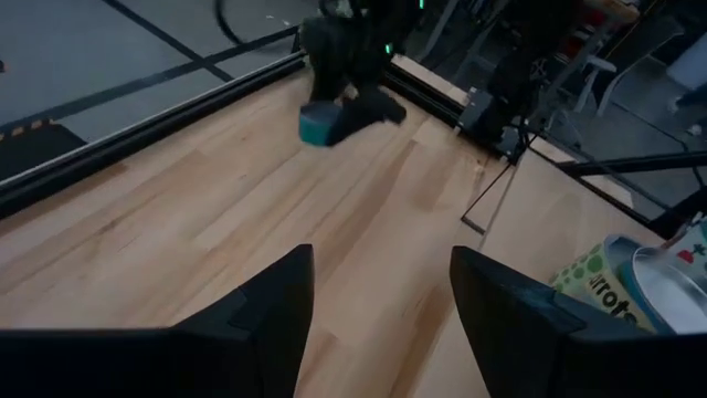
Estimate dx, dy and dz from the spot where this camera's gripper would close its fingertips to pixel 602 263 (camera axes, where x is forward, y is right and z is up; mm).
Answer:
(147, 168, -25)

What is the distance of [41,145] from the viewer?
4.644ft

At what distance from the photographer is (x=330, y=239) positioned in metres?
0.44

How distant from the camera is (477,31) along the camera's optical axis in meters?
3.52

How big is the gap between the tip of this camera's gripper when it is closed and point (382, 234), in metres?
0.37

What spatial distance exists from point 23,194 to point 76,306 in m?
0.13

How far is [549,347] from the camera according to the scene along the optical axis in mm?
62

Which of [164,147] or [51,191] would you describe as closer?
[51,191]

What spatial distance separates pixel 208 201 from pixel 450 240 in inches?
12.90

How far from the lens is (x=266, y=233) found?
413 mm

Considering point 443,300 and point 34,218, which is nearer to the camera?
point 34,218

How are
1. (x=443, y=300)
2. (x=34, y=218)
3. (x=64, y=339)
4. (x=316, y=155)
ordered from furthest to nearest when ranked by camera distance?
1. (x=316, y=155)
2. (x=443, y=300)
3. (x=34, y=218)
4. (x=64, y=339)

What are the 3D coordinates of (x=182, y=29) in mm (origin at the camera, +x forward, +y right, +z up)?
(2306, -1126, 1125)

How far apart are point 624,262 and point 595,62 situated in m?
3.11

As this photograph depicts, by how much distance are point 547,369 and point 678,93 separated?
563.8cm

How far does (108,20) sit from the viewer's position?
210.5cm

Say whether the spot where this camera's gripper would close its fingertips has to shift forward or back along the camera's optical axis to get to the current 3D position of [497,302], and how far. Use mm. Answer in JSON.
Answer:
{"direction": "back", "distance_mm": 31}

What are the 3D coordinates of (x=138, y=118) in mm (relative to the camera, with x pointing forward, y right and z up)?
(1691, -1035, 398)

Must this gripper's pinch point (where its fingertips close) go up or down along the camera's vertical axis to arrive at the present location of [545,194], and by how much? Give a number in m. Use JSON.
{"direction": "up", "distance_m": 0.028}

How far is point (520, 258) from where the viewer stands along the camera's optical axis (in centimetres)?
31.1

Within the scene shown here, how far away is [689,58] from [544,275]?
16.917 feet

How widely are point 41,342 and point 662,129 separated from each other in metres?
4.64

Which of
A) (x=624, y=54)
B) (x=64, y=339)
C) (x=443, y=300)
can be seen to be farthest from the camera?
(x=624, y=54)

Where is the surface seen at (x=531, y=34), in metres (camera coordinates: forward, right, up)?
(0.581, 0.289, 0.275)

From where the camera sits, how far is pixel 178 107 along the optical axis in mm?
482

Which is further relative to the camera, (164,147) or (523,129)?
(523,129)

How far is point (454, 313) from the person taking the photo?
249mm
